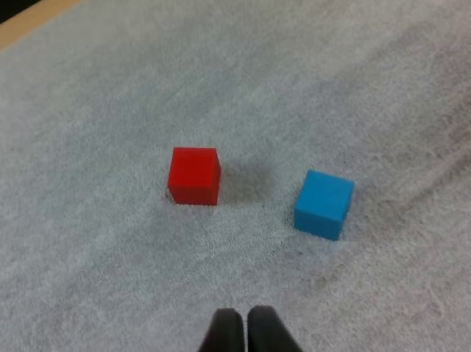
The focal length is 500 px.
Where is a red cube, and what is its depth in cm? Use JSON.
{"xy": [194, 176], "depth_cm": 42.1}
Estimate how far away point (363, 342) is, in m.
0.381
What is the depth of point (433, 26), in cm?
52.3
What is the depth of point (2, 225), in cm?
46.9
